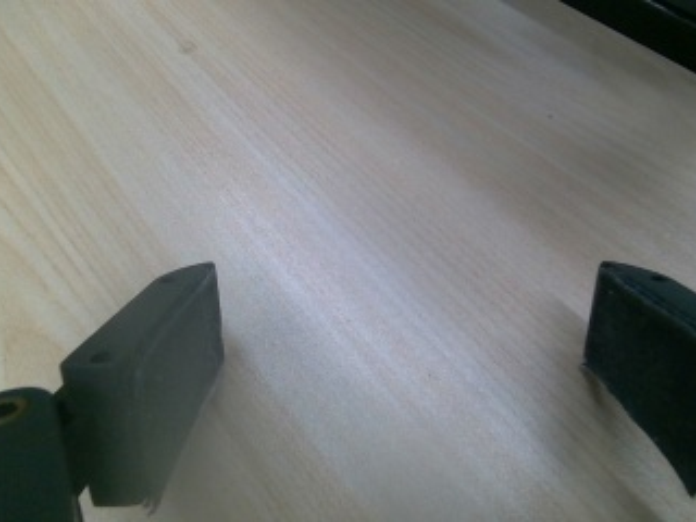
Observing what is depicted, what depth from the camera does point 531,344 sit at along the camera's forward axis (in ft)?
0.34

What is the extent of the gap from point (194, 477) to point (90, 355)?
0.04 meters

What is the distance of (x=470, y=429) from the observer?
0.10 metres

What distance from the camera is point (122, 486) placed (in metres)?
0.06

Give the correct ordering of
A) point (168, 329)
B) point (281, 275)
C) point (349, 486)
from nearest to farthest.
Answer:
point (168, 329), point (349, 486), point (281, 275)

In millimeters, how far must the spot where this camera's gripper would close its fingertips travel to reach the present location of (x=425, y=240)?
14

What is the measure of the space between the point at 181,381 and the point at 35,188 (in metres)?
0.09

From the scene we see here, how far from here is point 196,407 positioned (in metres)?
0.08

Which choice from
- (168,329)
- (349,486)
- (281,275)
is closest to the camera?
(168,329)

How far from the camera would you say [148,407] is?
2.51 inches

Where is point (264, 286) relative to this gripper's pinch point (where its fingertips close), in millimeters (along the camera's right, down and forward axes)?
(-32, -1, 1)

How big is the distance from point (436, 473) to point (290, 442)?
0.03 m

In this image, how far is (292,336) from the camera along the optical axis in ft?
0.35

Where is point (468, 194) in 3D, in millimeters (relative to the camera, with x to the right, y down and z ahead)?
(32, -17, 123)

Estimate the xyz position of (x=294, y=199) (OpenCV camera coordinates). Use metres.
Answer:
(-0.014, -0.016, 0.124)

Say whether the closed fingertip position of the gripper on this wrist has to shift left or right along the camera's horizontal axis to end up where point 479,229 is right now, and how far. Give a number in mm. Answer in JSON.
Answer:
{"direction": "right", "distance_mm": 21}

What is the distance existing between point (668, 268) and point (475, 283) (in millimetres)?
47

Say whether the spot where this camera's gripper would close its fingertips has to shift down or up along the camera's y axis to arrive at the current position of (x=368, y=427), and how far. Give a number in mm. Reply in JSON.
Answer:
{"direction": "down", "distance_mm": 27}

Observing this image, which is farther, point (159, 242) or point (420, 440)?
point (159, 242)

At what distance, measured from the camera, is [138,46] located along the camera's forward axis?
15.7cm

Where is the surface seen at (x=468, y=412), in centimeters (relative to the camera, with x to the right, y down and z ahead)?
(2.5, 3.1, 9.7)

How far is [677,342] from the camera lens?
6.4cm

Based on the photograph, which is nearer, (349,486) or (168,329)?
(168,329)

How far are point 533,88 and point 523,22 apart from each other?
1.23 inches

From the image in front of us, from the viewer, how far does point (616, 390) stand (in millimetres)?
80

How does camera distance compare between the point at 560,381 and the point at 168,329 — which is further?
the point at 560,381

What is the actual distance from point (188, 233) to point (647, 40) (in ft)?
0.50
